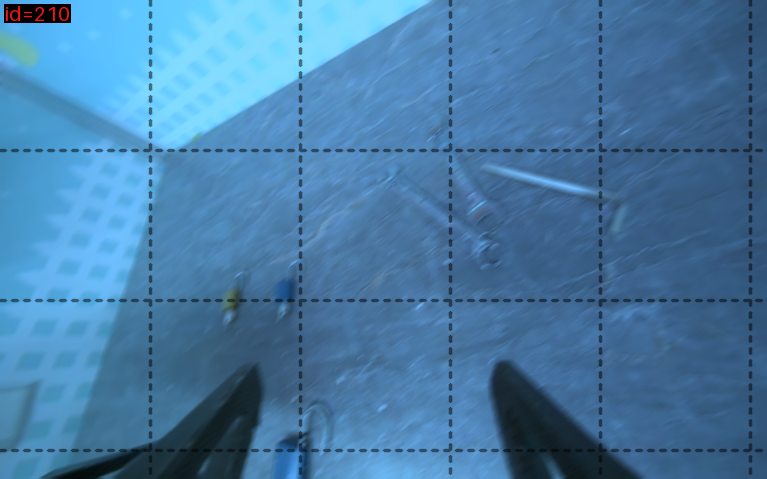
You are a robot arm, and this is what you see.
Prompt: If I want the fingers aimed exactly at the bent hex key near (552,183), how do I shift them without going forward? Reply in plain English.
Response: Adjust 6.1 in right and 0.7 in up.

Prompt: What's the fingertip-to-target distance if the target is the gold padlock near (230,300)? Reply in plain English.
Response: 14.6 in in a straight line.

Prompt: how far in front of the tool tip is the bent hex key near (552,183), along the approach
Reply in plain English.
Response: About 6.3 in.

